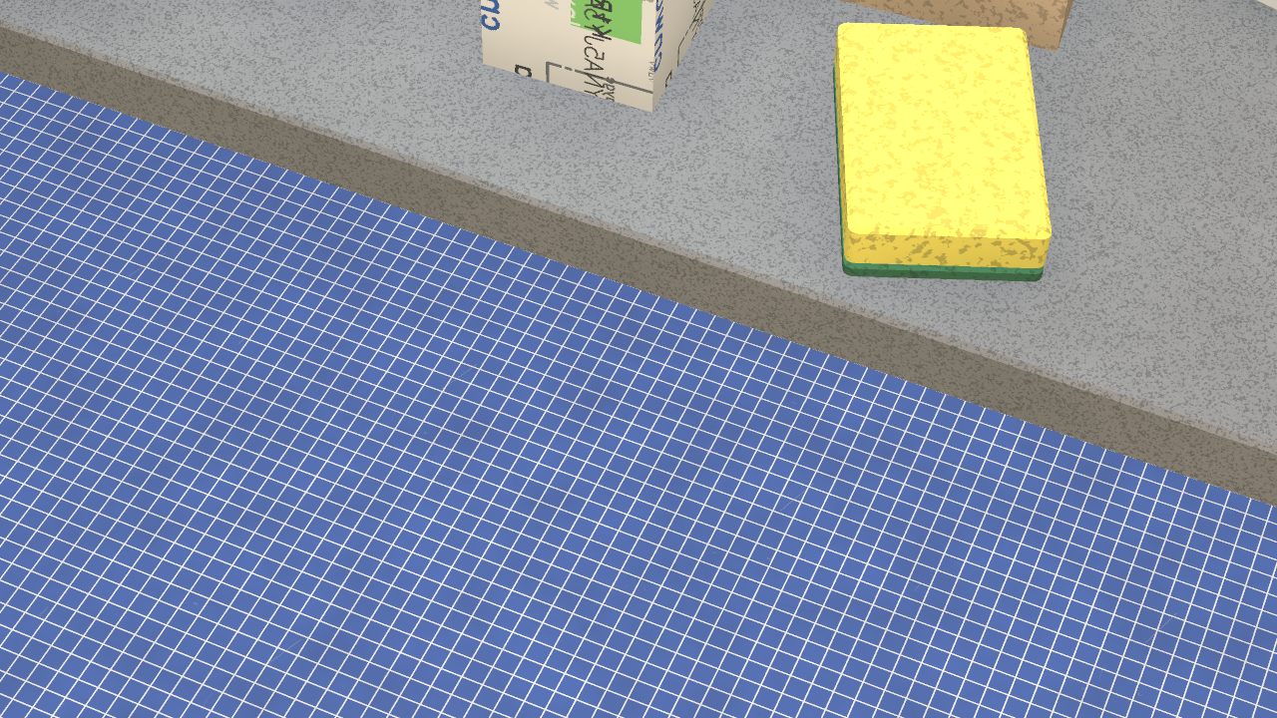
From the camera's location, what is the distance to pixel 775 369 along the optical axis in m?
1.97

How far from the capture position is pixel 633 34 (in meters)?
0.87

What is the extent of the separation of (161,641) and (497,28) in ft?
3.29

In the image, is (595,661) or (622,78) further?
(595,661)

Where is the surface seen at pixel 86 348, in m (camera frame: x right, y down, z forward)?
(-0.461, -0.009, 1.969)

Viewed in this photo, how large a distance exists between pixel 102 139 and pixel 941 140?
1.41 meters

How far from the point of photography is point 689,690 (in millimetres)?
1766

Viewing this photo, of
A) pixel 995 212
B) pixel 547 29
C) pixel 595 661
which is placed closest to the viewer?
pixel 995 212

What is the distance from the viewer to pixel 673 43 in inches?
35.21

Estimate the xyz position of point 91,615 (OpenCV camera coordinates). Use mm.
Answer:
(-417, 196, 1797)

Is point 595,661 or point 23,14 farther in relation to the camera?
point 595,661

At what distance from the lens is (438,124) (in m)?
0.89

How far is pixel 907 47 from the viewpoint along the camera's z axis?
0.89m

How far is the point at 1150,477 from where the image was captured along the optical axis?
1.91 metres

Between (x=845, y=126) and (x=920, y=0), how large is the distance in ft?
0.31

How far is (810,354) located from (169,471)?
537mm

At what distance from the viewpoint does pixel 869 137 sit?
853mm

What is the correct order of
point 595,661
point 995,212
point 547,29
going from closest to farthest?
point 995,212, point 547,29, point 595,661

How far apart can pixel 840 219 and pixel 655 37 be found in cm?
9.6

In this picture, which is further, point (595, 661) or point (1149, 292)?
point (595, 661)

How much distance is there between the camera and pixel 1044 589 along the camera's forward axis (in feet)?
6.01

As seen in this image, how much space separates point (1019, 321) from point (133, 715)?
107.8 cm

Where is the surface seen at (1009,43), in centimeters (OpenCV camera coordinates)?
(13.9, -11.9, 88.8)
